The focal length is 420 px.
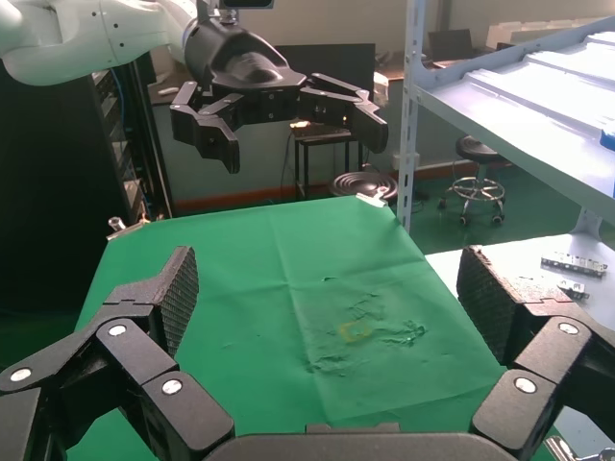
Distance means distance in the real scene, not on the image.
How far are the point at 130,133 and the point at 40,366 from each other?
224.8 centimetres

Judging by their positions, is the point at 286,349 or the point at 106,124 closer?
the point at 286,349

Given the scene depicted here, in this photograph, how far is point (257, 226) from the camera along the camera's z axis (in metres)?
0.85

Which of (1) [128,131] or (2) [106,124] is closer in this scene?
(2) [106,124]

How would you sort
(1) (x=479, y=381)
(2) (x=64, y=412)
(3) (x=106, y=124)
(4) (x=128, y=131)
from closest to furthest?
(2) (x=64, y=412) → (1) (x=479, y=381) → (3) (x=106, y=124) → (4) (x=128, y=131)

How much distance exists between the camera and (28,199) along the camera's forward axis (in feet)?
5.25

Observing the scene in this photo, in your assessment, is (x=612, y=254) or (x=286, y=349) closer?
(x=286, y=349)

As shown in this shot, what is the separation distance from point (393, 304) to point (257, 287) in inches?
8.69

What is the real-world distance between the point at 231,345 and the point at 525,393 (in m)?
0.54

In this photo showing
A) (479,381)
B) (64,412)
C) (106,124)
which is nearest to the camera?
(64,412)

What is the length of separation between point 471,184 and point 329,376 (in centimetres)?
268.5

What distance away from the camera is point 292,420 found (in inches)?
19.02

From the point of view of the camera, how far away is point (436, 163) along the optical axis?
3.01 m

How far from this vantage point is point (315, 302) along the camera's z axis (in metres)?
0.65

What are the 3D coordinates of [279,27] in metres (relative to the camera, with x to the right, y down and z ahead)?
(-0.169, -1.209, 2.497)

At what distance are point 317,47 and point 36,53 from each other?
2.22 meters

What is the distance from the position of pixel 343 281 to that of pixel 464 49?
2.58 m

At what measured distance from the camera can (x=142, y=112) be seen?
2048 millimetres

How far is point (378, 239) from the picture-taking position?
30.93 inches

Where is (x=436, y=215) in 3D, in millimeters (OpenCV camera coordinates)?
(819, -94, 2661)

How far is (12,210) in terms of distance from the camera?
1611 millimetres

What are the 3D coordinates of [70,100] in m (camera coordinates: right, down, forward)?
(-0.834, -0.458, 1.466)

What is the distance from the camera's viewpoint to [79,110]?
1489 mm
